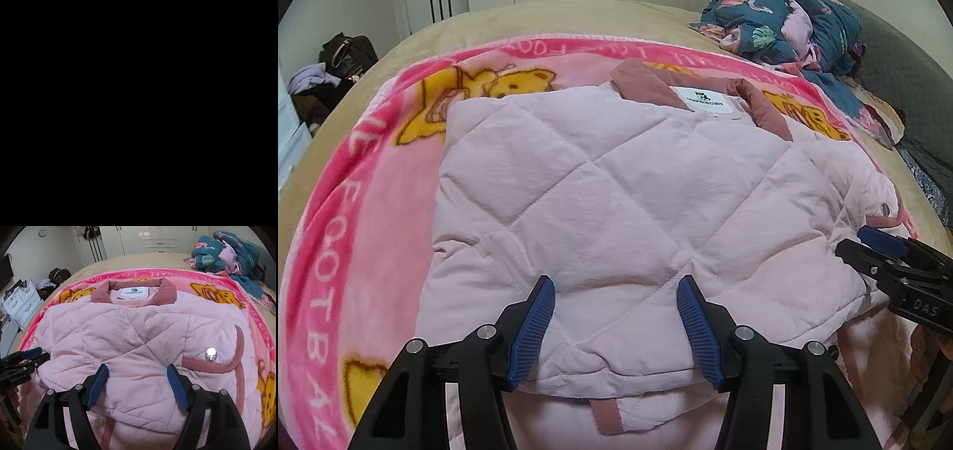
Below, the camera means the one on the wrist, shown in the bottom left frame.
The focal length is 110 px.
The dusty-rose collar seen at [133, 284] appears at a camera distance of 12 in.
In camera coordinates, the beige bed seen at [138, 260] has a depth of 29 in.
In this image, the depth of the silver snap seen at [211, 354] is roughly 3 in.
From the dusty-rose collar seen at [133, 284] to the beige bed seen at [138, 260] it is 26 in.
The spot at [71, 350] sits 5 in from the camera.
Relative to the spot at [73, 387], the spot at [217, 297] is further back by 8 in.
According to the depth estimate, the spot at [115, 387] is 4 in from the camera.
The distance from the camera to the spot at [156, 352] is 4 in.
